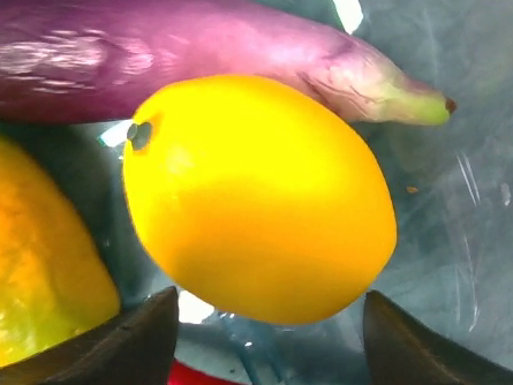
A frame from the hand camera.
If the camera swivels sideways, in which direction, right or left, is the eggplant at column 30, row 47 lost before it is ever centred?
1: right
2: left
1: right
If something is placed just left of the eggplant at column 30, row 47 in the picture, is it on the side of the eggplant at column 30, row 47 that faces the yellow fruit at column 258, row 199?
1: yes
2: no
2: no
